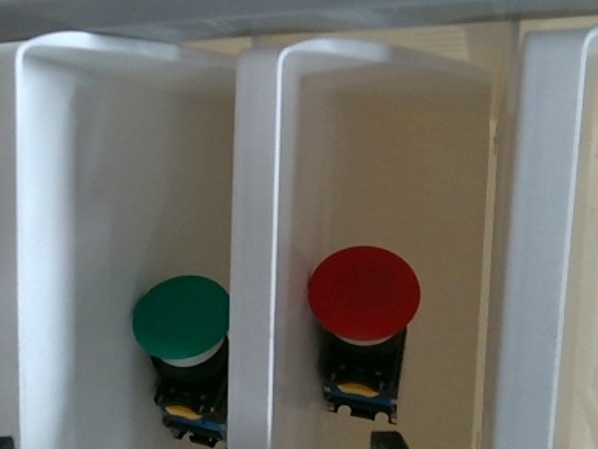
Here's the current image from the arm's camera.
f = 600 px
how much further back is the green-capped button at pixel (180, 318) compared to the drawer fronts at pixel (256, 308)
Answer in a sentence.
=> How much farther the green-capped button at pixel (180, 318) is than the drawer fronts at pixel (256, 308) from the camera: 0.066m.
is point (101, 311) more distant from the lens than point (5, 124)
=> yep
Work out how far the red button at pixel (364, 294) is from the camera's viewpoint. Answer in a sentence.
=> The scene depth at the red button at pixel (364, 294) is 0.211m.
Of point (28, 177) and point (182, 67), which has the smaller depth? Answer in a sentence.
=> Out of point (28, 177) and point (182, 67), closest to the camera is point (28, 177).
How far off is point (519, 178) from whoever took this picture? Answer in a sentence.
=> Looking through the camera, point (519, 178) is about 0.135m away.
